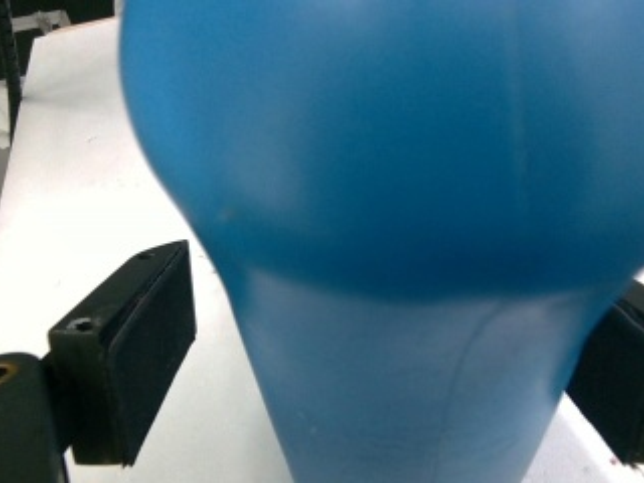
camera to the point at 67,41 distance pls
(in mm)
Depth: 486 mm.
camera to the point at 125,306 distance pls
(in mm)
Depth: 69 mm.
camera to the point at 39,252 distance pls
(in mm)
Depth: 250 mm.
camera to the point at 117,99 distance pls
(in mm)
Depth: 375 mm.
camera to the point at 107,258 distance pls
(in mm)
Depth: 243 mm.
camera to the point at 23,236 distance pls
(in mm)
Depth: 261 mm.
